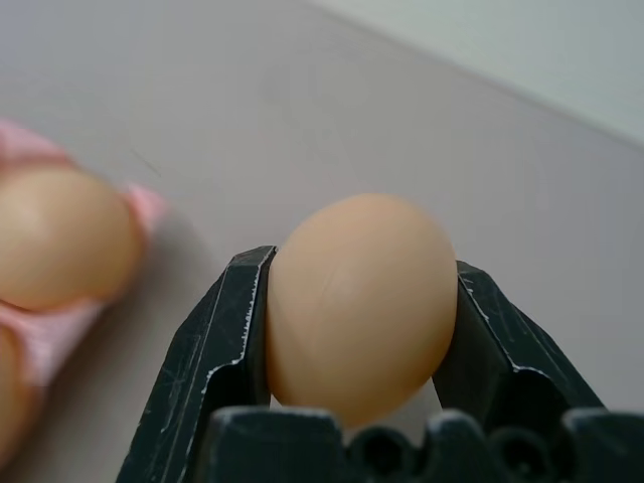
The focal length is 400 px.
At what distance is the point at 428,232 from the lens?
0.079 meters

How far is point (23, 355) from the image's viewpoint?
9.3 cm

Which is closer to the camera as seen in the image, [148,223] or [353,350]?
[353,350]

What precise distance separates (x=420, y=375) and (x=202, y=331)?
1.53 inches

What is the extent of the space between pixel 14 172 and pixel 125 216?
37 millimetres

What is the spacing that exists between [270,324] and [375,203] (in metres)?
0.031

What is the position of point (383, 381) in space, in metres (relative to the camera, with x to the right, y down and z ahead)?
(0.012, 0.024, 0.068)

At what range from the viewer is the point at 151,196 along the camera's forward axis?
12.7 centimetres

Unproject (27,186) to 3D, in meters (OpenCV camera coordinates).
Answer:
(-0.082, -0.015, 0.112)

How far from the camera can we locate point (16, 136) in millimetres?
124

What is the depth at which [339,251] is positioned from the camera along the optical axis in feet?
0.232

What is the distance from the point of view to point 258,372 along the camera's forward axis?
6.3cm

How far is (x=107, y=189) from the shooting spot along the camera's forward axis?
118mm

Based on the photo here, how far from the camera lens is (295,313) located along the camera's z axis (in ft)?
0.222

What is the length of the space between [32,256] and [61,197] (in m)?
0.017

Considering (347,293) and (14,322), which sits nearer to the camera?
(347,293)

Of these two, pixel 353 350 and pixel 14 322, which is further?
pixel 14 322
